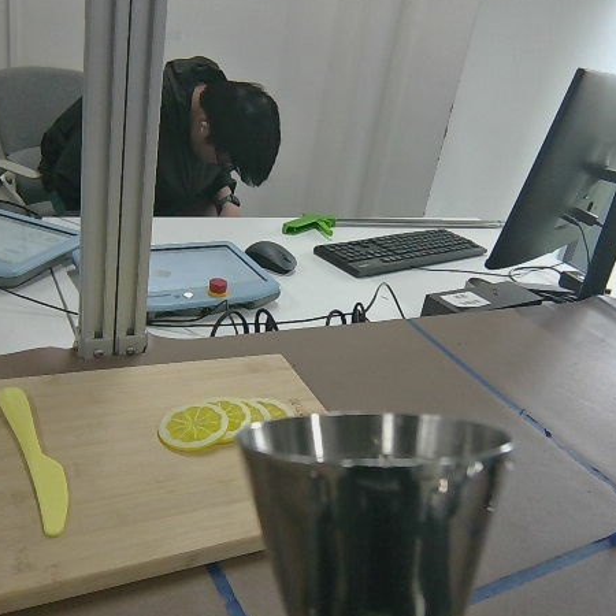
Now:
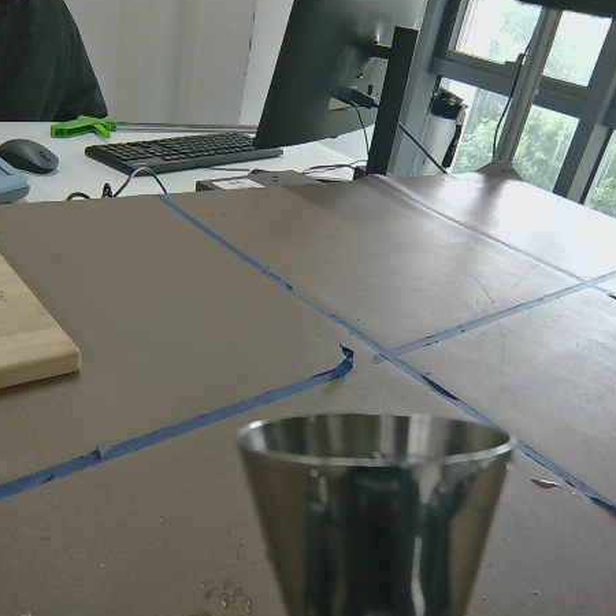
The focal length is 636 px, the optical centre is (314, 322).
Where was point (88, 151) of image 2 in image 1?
[317, 250]
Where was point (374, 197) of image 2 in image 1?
[602, 323]
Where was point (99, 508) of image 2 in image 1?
out of view
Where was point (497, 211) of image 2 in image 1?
out of view
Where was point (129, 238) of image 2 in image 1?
[396, 369]
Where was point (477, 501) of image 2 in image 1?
on the gripper
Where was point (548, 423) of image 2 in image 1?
out of view
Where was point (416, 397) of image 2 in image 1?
out of view
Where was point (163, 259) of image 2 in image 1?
[430, 394]
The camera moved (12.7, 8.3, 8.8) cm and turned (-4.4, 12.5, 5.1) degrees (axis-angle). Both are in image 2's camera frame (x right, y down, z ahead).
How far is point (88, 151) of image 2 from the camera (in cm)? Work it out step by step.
In image 1: (317, 250)
Lens distortion: small
Without the rotation = (317, 250) rotated by (4.4, -12.5, -5.1) degrees = (166, 204)
Parallax in x = 166 - 88 = 78 px
Pixels from centre = 166 - 314 = -148 px
Depth = (focal length * move right - pixels from centre * move ahead) / parallax = (636 * 12.7 - (-148) * 8.8) / 78 = (8077.2 - (-1302.4)) / 78 = 9379.6 / 78 = 120.3 cm
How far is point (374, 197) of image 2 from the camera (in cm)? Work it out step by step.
In image 1: (602, 323)
Lens distortion: small
Without the rotation = (602, 323) rotated by (4.4, -12.5, -5.1) degrees = (445, 258)
Parallax in x = 445 - 374 = 71 px
Pixels from centre = 445 - 314 = 131 px
Depth = (focal length * move right - pixels from centre * move ahead) / parallax = (636 * 12.7 - 131 * 8.8) / 71 = (8077.2 - 1152.8) / 71 = 6924.4 / 71 = 97.5 cm
